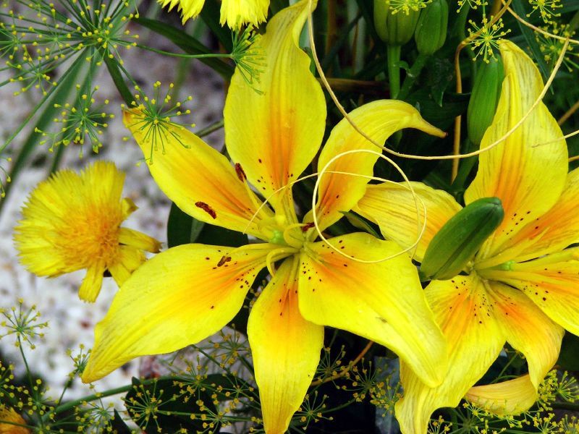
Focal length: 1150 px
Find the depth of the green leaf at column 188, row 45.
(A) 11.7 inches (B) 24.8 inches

(B) 24.8 inches

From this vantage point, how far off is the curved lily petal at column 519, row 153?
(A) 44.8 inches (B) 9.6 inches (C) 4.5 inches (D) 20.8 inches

(D) 20.8 inches

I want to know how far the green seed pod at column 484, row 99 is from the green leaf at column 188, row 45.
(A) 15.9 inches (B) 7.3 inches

(B) 7.3 inches

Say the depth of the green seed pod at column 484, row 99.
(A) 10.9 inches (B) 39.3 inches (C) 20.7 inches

(C) 20.7 inches

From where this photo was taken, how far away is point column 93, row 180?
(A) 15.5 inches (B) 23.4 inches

(B) 23.4 inches

